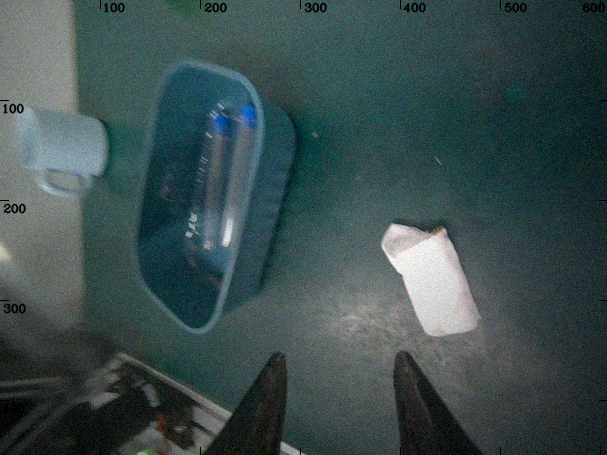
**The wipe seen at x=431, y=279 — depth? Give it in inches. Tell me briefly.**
Close to 8.1 in.

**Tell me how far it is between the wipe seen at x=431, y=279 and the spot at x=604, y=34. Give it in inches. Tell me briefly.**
Looks like 7.6 in.

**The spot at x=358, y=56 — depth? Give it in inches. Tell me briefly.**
Somewhere near 9.6 in.

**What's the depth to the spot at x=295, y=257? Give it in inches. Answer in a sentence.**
That's 11.7 in.

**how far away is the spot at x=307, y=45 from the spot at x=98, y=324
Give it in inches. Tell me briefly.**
approx 25.1 in

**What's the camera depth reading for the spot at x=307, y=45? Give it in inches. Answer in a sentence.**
The spot at x=307, y=45 sits about 10.9 in away.

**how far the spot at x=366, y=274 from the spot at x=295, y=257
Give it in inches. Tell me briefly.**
Close to 3.3 in.

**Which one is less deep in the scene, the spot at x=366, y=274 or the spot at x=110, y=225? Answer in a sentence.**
The spot at x=366, y=274 is closest.

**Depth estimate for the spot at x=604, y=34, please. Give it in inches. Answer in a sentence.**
I'd say 5.7 in.

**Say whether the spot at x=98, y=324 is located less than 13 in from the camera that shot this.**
no

